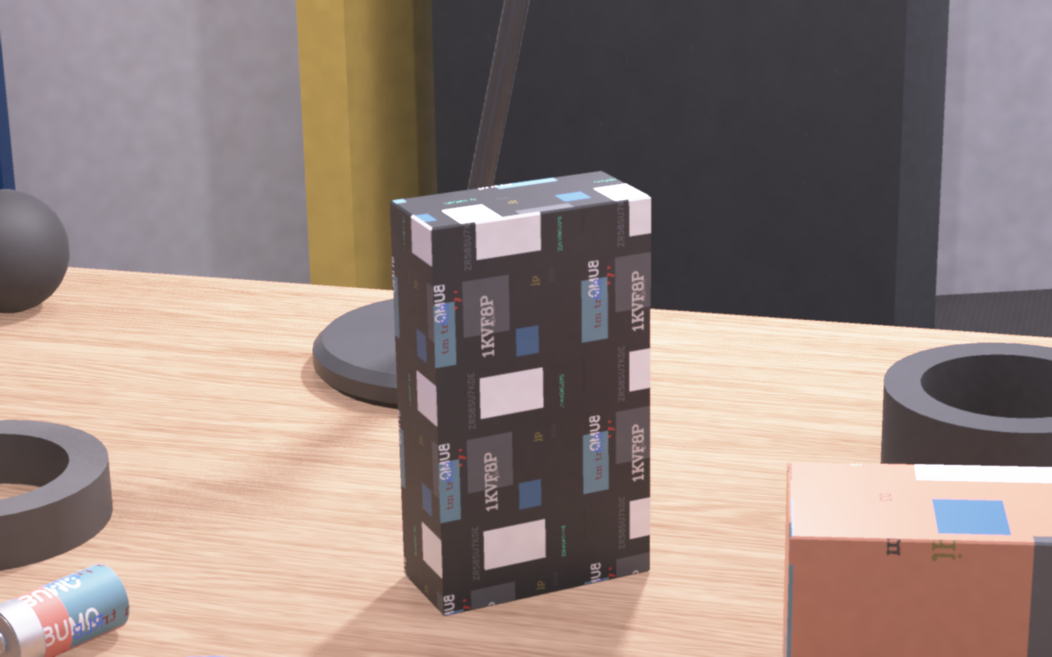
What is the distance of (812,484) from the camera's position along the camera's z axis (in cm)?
78.4

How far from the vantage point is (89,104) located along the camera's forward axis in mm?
3367

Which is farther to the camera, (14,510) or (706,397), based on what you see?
(706,397)

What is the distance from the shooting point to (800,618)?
75.3cm

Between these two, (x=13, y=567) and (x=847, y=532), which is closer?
(x=847, y=532)

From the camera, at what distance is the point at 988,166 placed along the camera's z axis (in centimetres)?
357.4

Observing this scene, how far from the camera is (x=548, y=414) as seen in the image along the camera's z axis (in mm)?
851

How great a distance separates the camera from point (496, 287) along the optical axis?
0.824m

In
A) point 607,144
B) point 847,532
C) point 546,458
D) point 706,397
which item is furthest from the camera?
point 607,144

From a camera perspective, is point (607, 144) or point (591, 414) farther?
point (607, 144)

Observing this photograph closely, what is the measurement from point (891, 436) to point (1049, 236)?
2.780 m

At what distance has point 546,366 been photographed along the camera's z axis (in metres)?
0.844

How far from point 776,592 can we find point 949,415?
111mm

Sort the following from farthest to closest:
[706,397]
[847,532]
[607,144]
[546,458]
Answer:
1. [607,144]
2. [706,397]
3. [546,458]
4. [847,532]

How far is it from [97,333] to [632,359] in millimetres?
414

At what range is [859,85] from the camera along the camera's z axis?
2.439 m

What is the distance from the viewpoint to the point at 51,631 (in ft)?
2.684

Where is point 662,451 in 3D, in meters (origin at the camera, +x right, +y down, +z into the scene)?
(0.062, 0.056, 1.011)

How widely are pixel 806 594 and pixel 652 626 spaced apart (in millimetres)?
112

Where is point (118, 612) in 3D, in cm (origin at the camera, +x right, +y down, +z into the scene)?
(-15.4, 10.7, 84.0)

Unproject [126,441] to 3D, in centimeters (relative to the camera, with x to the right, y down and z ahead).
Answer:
(-18.5, 5.2, 103.3)

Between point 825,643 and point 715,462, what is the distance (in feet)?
0.809

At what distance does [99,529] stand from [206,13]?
2487 mm
